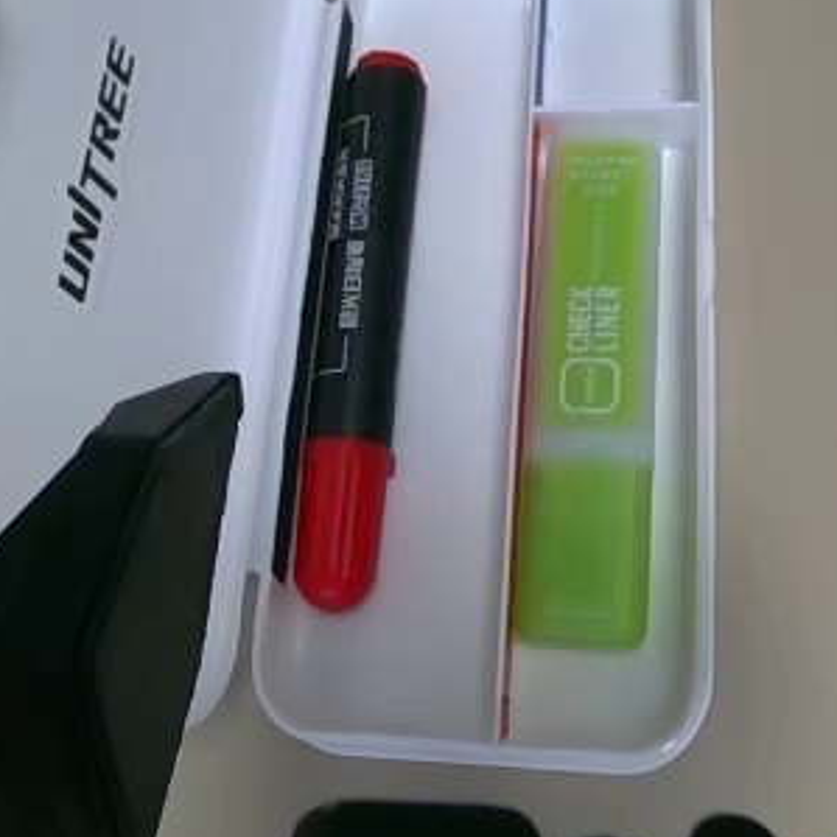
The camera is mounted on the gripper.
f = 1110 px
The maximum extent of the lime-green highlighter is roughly 10.5 cm.
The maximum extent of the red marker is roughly 12.3 cm.
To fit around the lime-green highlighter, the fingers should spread 2.5 cm.
